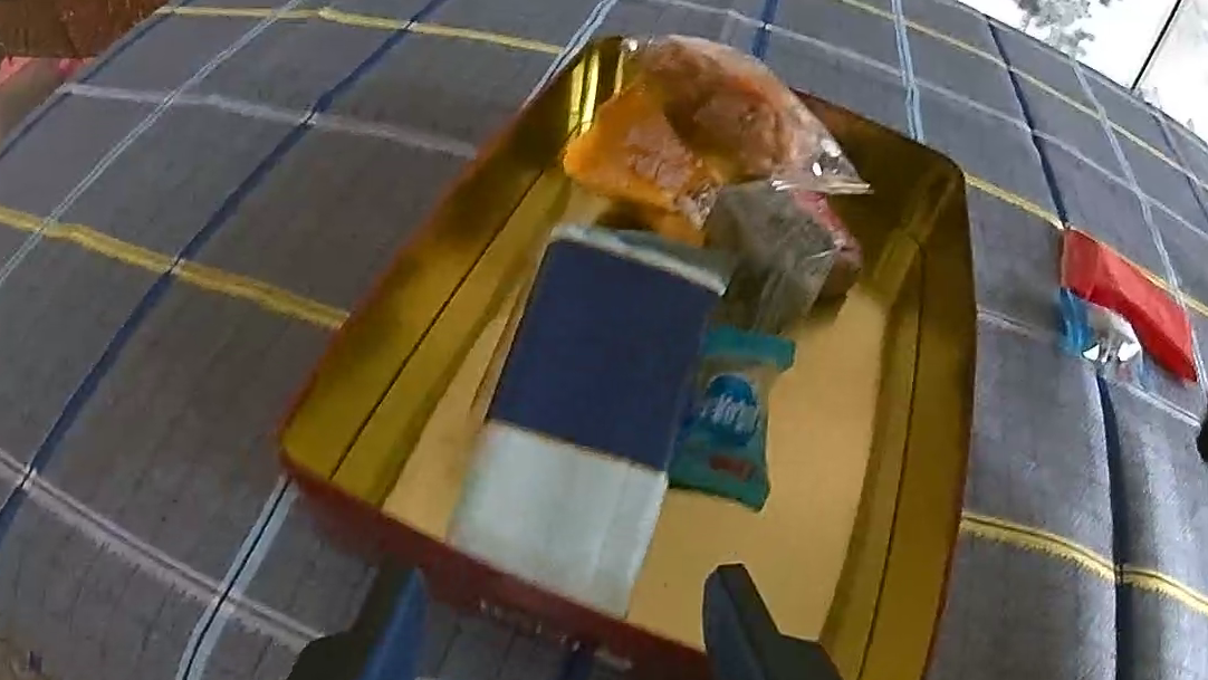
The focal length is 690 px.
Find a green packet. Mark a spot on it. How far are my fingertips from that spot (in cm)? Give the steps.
Where the fingertips would meet: at (561, 572), depth ~ 13.1 cm
Green packet: at (720, 457), depth ~ 20.7 cm
Ahead = object depth - fingertip depth = 20.7 - 13.1 = 7.6 cm
Right of the fingertips ~ 4.9 cm
Down from the fingertips ~ -1.5 cm
Distance = sqrt(ahead**2 + right**2 + down**2) = sqrt(7.6**2 + 4.9**2 + (-1.5)**2) = 9.2 cm
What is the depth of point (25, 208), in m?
0.276
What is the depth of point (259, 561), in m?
0.193
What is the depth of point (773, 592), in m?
0.199
